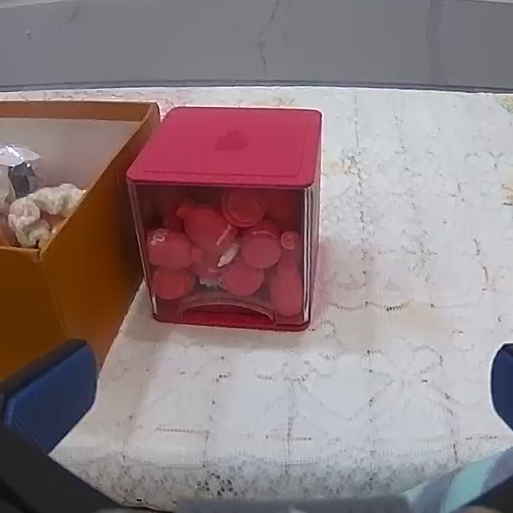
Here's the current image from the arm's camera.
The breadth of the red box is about 4.5 inches.
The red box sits 14.1 inches from the camera.
